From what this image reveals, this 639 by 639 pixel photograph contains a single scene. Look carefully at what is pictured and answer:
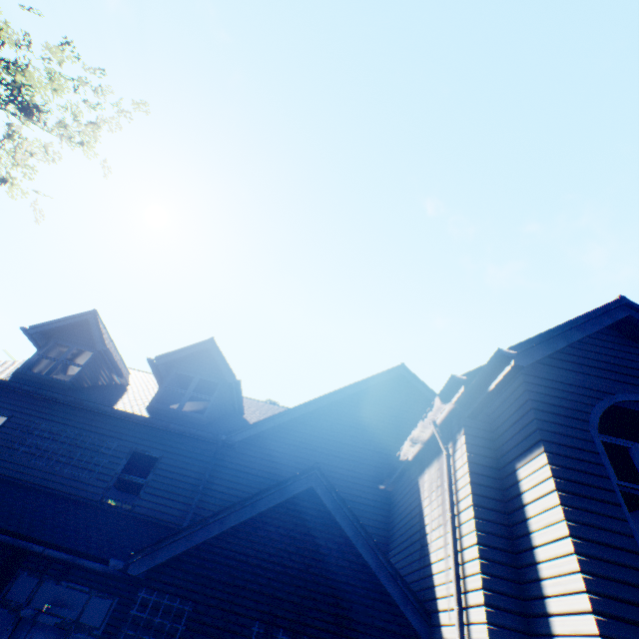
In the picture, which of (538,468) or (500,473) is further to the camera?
(500,473)

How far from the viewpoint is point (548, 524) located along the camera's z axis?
4.02 metres

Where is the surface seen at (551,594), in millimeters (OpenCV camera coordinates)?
(2716, 3218, 3738)

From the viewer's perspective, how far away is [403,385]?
40.5 feet

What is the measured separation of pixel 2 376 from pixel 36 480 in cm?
421

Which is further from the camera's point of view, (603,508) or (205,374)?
(205,374)

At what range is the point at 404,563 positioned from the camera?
713 cm

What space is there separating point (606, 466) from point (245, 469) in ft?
27.8

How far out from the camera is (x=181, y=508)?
873 centimetres

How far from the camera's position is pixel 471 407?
575 centimetres

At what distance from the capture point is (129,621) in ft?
17.6

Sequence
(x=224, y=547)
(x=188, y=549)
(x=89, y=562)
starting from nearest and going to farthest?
(x=188, y=549), (x=224, y=547), (x=89, y=562)

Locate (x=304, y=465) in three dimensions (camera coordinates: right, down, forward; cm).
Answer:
(-48, 452, 987)

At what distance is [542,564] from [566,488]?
97 cm

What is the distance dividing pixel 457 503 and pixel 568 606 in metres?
1.90

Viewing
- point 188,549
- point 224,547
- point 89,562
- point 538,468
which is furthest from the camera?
point 89,562

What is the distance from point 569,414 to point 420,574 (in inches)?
163

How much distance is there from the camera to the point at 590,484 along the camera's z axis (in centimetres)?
413

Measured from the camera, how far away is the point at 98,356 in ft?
39.9

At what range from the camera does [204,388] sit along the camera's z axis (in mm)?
13820

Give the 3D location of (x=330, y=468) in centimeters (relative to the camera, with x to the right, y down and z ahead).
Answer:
(36, 462, 989)

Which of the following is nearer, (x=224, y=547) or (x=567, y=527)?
(x=567, y=527)

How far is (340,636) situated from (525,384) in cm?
533
